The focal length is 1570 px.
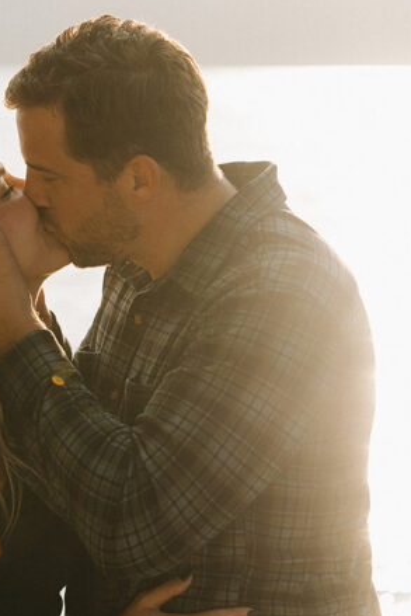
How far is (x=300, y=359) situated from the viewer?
2470 mm

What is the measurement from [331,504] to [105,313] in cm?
62

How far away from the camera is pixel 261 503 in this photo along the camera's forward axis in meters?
2.50

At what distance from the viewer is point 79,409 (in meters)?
2.41

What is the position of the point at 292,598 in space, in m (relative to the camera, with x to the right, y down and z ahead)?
(0.14, 0.47, 2.54)

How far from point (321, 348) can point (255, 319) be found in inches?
4.8

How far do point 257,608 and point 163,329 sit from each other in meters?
0.50

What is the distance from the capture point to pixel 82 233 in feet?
9.23

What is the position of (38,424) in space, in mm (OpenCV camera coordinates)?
(-258, 180, 2417)

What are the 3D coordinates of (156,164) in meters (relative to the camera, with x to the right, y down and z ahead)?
(-0.09, -0.25, 2.73)

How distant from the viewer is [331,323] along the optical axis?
252 centimetres

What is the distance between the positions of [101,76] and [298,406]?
67 cm

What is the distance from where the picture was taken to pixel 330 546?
8.44ft

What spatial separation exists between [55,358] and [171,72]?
1.85ft

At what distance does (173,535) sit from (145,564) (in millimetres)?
67

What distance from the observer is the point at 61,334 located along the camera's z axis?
315cm

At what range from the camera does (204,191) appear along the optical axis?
2.76m

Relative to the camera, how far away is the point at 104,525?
2.34 meters
